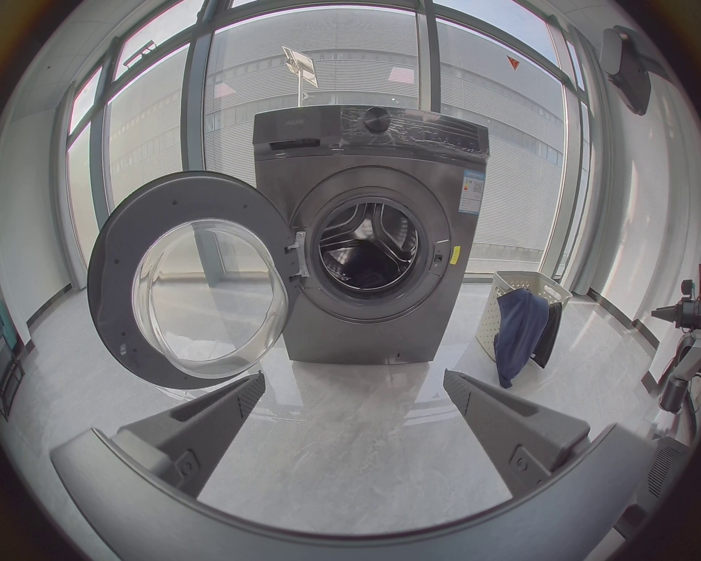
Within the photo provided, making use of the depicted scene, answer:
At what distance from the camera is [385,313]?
596 mm

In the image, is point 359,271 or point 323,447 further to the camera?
point 359,271

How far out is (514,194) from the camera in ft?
3.643

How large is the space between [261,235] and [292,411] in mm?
564

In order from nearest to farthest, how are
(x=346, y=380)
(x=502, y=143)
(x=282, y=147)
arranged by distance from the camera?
1. (x=282, y=147)
2. (x=346, y=380)
3. (x=502, y=143)

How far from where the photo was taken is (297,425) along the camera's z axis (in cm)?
50.4

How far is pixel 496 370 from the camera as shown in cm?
64.9

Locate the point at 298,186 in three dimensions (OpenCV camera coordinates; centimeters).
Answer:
(-12.3, -22.5, 42.0)

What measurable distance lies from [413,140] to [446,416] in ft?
2.690

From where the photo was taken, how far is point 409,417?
52.9cm

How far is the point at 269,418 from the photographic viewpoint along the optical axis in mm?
513

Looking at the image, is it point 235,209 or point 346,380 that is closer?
point 235,209

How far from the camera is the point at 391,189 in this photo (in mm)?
428

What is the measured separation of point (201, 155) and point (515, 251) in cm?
257.8

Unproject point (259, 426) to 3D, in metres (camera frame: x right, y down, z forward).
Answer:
(-0.293, 0.475, 0.484)

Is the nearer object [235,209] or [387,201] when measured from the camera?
[235,209]

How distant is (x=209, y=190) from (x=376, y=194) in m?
0.351

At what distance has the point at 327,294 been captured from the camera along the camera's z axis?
0.567 metres

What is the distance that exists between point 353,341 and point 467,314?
0.785 metres

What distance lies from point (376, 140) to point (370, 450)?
2.683 ft

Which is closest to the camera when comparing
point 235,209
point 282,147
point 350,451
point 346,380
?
point 235,209

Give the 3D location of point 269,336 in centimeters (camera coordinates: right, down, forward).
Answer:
(-16.3, 11.4, 35.9)

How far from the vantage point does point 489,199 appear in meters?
1.143
